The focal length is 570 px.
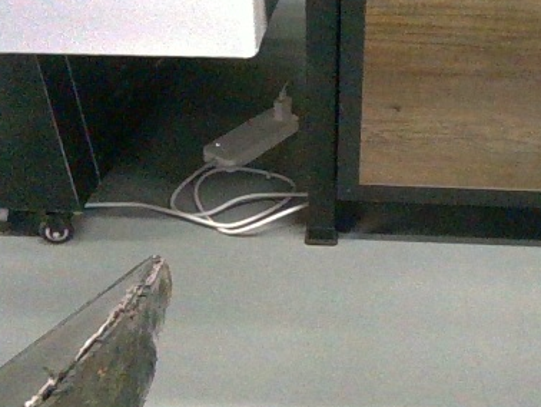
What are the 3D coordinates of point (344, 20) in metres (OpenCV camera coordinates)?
(0.088, -0.218, 0.665)

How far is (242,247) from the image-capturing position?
906mm

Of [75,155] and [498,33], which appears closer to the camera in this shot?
[498,33]

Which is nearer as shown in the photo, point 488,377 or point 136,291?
point 136,291

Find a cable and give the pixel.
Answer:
(238, 204)

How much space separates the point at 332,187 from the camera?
82.8cm

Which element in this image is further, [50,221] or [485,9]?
[50,221]

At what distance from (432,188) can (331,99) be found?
8.01 inches

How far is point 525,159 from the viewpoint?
2.455 feet

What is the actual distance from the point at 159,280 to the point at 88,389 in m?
0.022

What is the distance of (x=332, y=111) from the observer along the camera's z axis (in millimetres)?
745

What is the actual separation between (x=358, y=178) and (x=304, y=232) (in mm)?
147

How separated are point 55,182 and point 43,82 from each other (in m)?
0.166

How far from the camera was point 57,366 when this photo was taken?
0.076m

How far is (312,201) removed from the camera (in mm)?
853

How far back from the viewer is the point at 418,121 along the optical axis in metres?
0.738

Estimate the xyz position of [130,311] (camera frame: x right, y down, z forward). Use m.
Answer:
(-0.020, 0.016, 0.089)

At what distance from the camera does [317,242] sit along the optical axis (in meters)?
0.890
